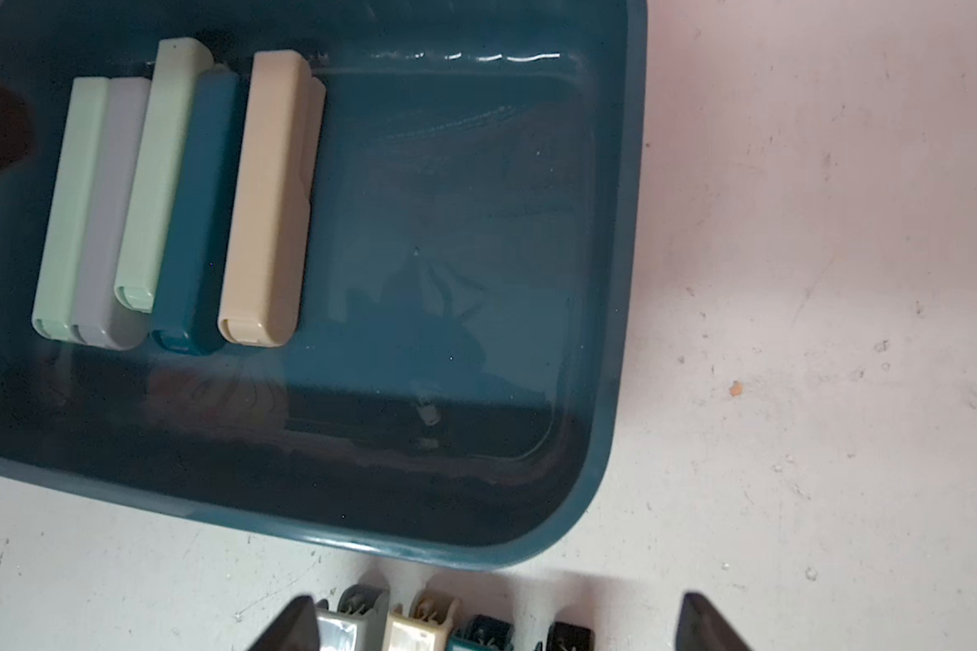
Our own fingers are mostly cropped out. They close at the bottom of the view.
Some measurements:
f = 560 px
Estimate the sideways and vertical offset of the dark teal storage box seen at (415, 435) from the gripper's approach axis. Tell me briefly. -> Go 0.05 metres to the left and 0.09 metres down.
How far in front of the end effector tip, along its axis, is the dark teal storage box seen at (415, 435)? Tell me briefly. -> About 0.16 metres.
